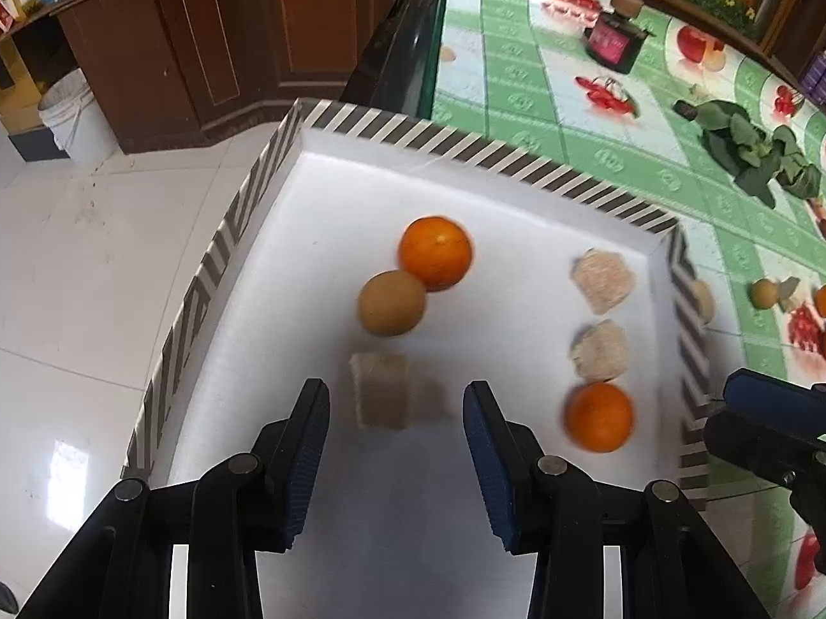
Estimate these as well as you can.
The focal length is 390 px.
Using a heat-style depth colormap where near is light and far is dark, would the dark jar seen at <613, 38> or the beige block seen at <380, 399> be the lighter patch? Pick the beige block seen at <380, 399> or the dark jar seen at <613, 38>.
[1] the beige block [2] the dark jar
1
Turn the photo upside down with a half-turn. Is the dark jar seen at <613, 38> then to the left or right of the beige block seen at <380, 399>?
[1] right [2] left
2
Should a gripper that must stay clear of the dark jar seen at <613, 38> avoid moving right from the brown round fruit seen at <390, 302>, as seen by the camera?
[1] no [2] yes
2
